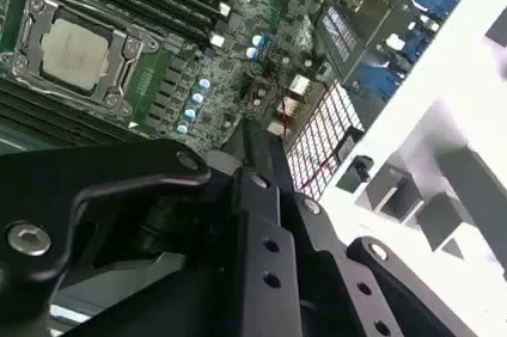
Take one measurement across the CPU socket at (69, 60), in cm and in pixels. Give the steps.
Physical span ≈ 7.6 cm
Edge pixels: (56, 95), (93, 1)
Span in the image = √((93 − 56)² + (95 − 1)²) = 101 px
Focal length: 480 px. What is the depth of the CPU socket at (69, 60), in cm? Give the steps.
Depth = focal length × physical span ÷ span in the image = 480 × 7.6 ÷ 101 = 36.1 cm
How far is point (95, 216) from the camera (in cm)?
9.4
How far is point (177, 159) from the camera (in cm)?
11.6
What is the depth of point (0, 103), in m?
0.360
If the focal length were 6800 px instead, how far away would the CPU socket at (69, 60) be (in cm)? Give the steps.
Depth = focal length × physical span ÷ span in the image = 6800 × 7.6 ÷ 101 = 511.7 cm
